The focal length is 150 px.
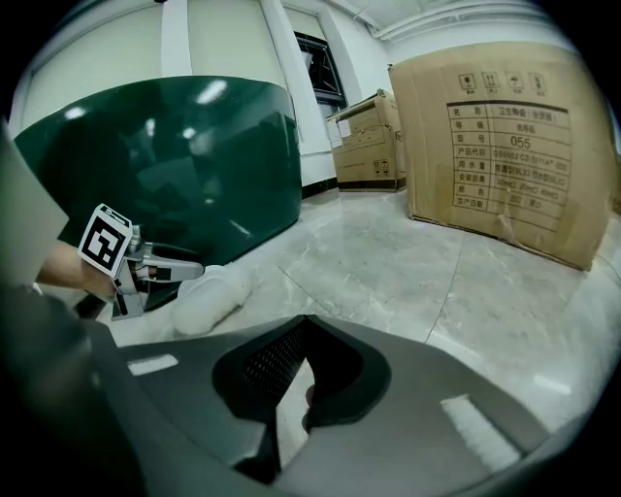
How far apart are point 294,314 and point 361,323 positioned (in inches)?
4.05

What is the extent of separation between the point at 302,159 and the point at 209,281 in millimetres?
1061

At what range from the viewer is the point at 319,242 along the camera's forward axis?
41.1cm

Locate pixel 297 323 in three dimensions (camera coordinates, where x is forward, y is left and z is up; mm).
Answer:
(93, 11, -56)

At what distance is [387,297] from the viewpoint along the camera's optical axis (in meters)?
0.202

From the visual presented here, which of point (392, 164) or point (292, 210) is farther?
point (392, 164)

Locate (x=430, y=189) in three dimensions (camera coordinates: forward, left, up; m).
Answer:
(0.309, -0.303, 0.136)

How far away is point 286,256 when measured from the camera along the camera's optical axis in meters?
0.381

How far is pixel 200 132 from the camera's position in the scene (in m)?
0.241

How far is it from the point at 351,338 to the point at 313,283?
7.87 inches

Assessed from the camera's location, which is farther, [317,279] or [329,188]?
[329,188]

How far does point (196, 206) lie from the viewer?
0.968 ft

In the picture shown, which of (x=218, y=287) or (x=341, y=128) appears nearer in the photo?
(x=218, y=287)

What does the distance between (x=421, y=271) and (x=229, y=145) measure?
1.673ft

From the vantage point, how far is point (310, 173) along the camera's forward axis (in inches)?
43.03

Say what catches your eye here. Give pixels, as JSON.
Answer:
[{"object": "dark green bathtub", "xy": [176, 156]}]

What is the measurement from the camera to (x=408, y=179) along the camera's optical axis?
1.143ft

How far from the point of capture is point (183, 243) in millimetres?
296
